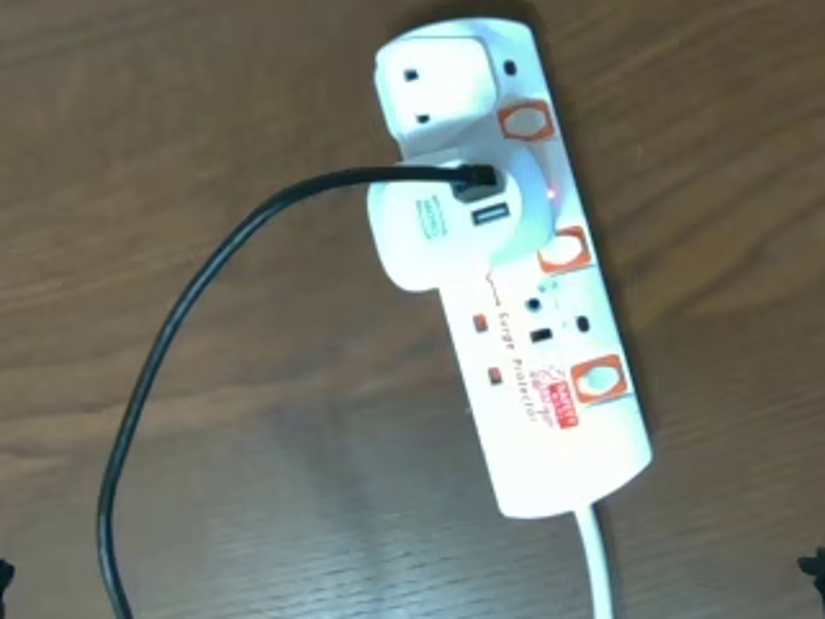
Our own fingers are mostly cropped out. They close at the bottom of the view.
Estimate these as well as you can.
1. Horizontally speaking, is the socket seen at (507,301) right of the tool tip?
yes
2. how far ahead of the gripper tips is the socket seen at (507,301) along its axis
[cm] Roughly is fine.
24cm forward.
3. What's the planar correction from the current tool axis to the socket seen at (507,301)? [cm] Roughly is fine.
5cm right, then 7cm down.
